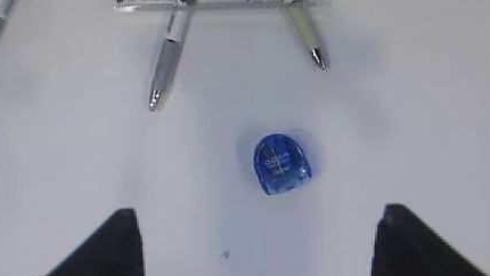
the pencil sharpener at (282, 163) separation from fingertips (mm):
265
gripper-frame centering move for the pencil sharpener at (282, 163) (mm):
23 right / 123 down
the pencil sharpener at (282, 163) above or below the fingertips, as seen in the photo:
above
